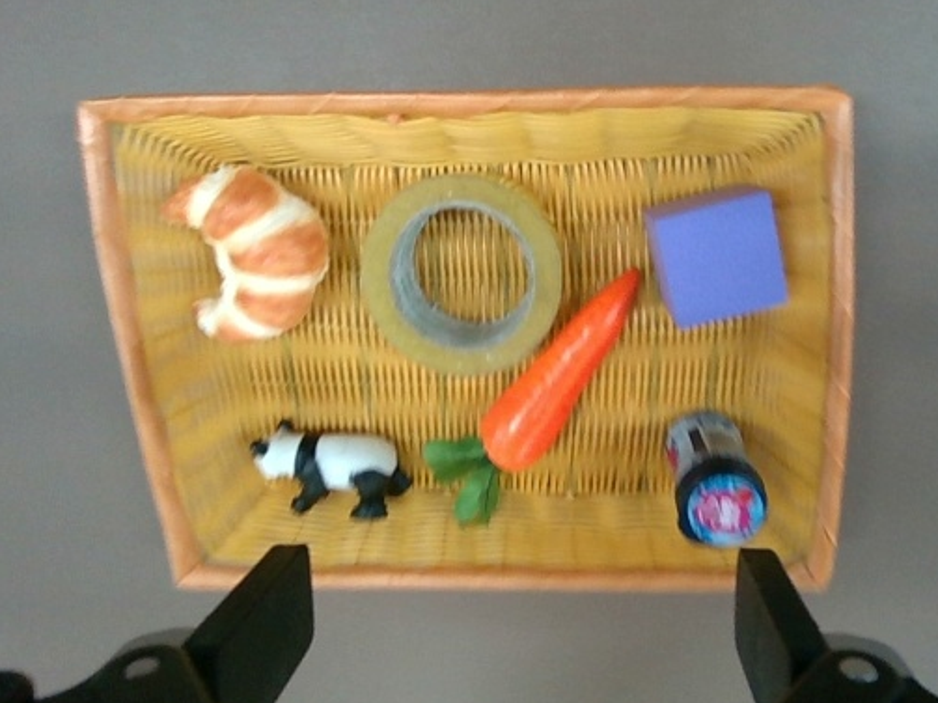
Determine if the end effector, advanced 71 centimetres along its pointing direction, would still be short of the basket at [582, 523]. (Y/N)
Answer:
N.
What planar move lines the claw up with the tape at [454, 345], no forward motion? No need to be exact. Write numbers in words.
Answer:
Five centimetres left and three centimetres up.
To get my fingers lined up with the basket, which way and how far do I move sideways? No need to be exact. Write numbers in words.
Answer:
Two centimetres right.
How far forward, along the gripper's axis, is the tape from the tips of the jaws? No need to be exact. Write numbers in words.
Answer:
Twenty-four centimetres.
